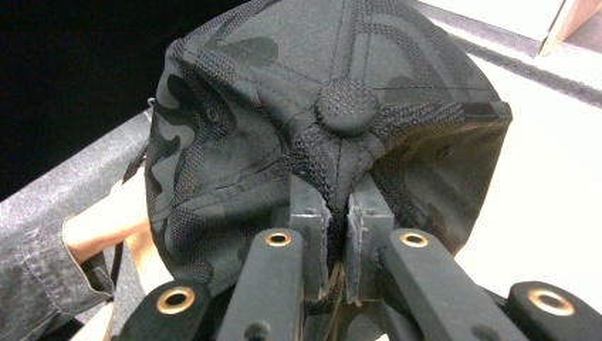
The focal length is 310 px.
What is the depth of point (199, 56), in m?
0.129
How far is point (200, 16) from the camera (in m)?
1.336
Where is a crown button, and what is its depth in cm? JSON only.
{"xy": [347, 107], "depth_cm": 10.1}
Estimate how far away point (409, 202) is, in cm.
12.8
